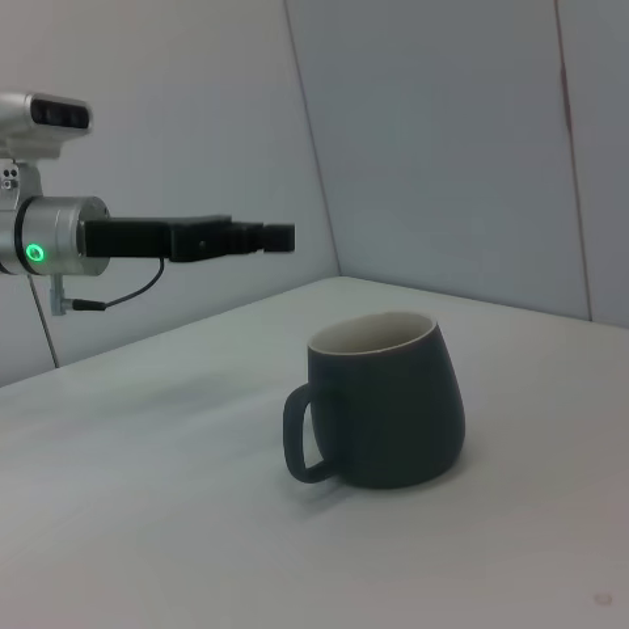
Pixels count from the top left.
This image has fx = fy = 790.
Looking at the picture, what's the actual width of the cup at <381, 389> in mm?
about 104 mm
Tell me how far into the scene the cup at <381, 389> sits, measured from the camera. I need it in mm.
about 459 mm
